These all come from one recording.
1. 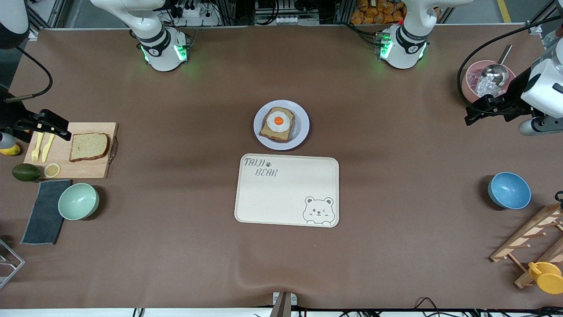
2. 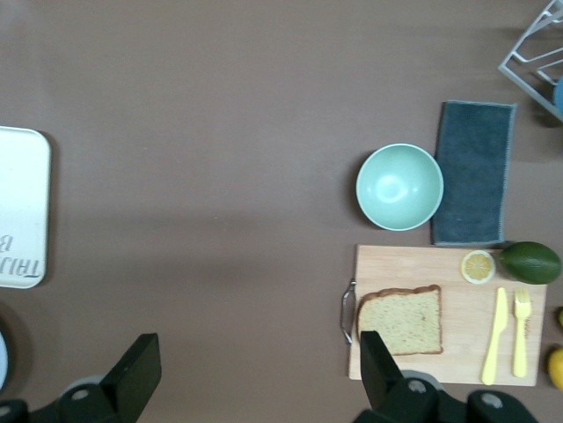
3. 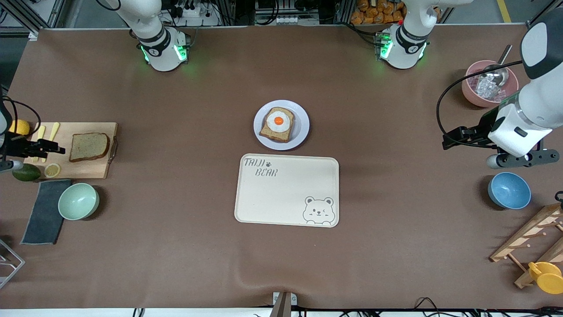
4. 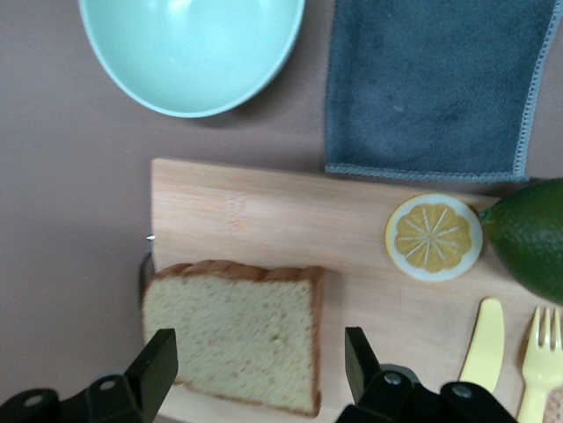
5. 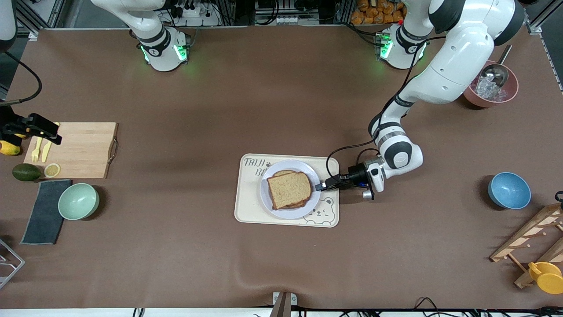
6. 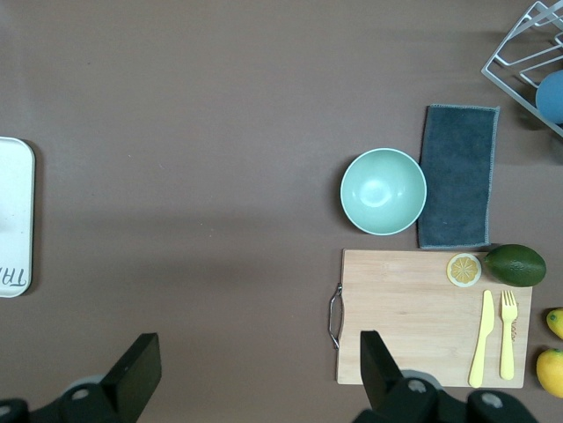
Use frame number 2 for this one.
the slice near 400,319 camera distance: 57 centimeters.
